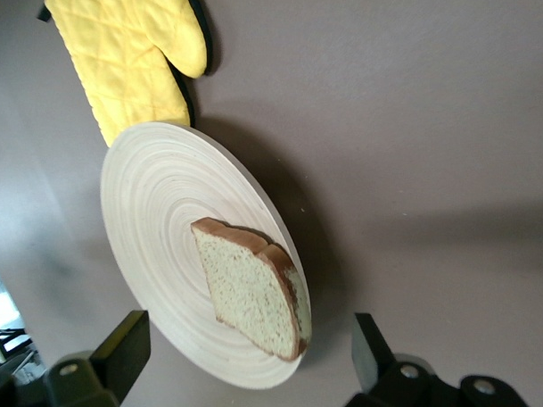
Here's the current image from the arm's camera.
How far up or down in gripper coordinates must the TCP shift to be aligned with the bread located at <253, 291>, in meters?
0.042 m down

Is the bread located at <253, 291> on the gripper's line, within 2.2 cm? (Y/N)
N

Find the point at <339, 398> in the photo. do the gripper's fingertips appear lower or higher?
higher

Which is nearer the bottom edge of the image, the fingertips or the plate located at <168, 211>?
the fingertips

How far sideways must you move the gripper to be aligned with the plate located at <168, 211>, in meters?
0.117 m left

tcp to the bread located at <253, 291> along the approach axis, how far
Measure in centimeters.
13.7 cm

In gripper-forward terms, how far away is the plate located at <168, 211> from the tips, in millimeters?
250 mm

